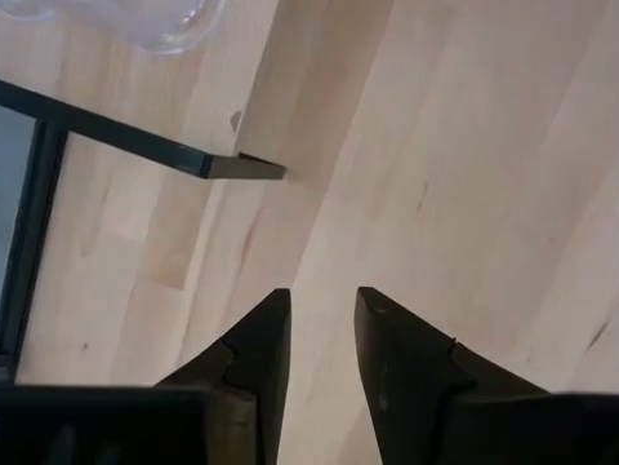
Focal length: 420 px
Q: For the log: distance between the spot at pixel <31, 301> and the spot at pixel <534, 283>?
A) 464 mm
B) 678 mm
A: A
Q: How far away does the spot at pixel <222, 187> sit from the point where this was shot?
A) 361 mm
B) 228 mm
A: A
Q: What is the distance between the spot at pixel <222, 187> and the spot at pixel <108, 36>, measured point to point?
A) 372 mm
B) 79 mm
C) 172 mm
A: C
Q: farther from camera: the spot at pixel <392, 156> than the spot at pixel <31, 301>?
A) No
B) Yes
A: A
